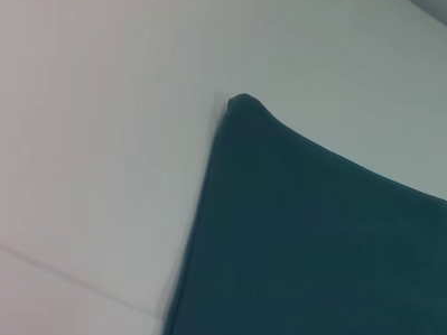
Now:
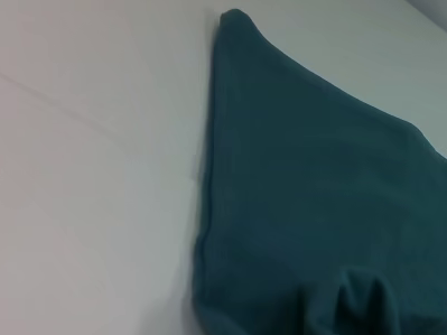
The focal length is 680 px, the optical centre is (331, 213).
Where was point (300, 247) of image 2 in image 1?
out of view
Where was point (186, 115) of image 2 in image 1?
[163, 234]
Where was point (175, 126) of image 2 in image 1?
[145, 250]
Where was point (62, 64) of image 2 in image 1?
[17, 195]
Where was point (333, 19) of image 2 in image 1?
[371, 79]
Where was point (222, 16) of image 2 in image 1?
[229, 102]
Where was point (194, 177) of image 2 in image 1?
[157, 315]
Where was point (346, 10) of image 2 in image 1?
[389, 65]
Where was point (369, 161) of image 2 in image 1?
[388, 257]
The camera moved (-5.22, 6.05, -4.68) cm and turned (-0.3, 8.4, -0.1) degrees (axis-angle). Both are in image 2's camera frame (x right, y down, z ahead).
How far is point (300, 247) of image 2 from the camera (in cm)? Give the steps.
In image 1: out of view, so can't triangulate
Depth ≈ 34.7 cm
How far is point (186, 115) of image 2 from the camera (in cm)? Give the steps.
In image 1: (163, 234)
Lens distortion: small
Without the rotation = (163, 234) rotated by (0.3, -8.4, 0.1) degrees = (52, 231)
Disparity in x = 52 - 186 = -134 px
Pixels from centre = 52 - 331 = -279 px
Depth = (focal length · move right - pixels from centre · move ahead) / disparity = (680 · (-5.22) - (-279) · (-4.68)) / (-134) = (-3549.6 - 1305.72) / (-134) = -4855.32 / (-134) = 36.2 cm
